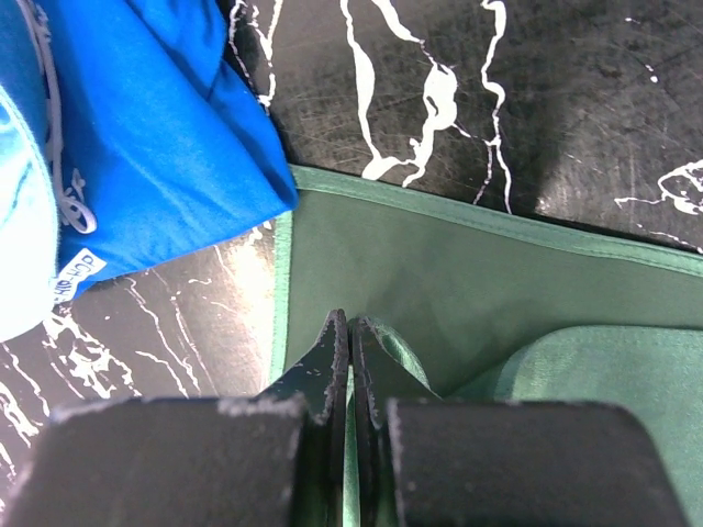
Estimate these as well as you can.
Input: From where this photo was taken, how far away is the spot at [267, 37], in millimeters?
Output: 160 mm
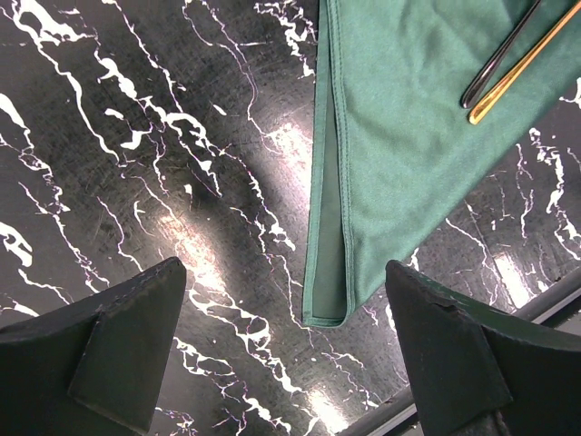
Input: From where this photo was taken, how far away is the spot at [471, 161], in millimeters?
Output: 285 mm
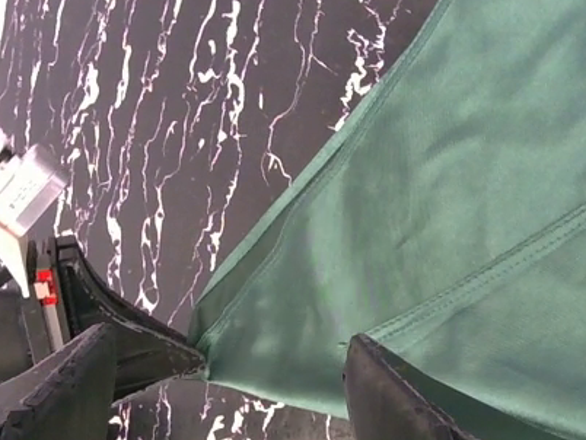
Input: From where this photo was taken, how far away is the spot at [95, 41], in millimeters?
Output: 517 mm
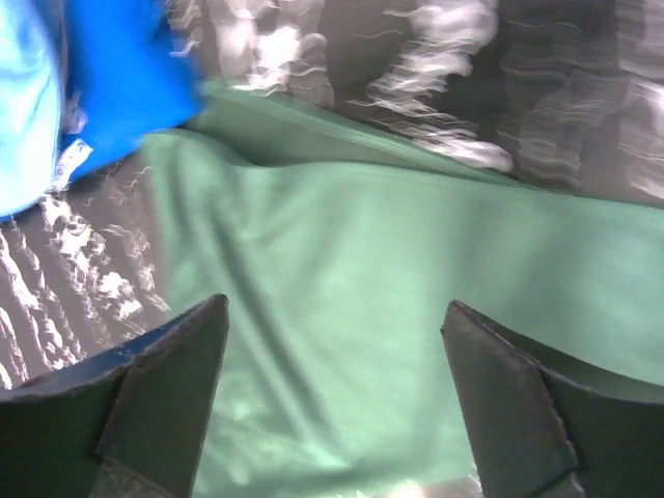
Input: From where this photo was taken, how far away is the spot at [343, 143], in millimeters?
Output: 250 mm
